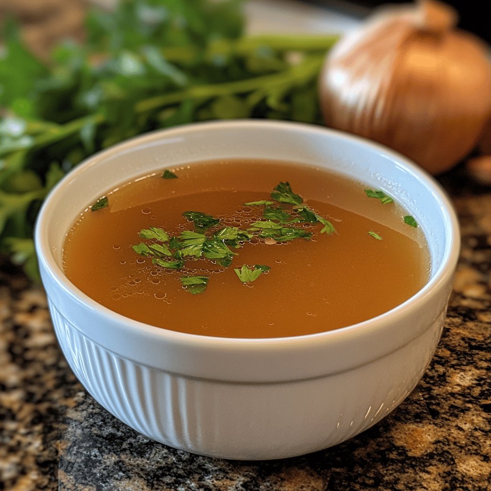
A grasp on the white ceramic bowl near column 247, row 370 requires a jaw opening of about 11.4 cm.
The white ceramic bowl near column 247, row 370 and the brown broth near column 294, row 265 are 6.4 cm apart.
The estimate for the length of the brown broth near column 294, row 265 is 12.0 cm.
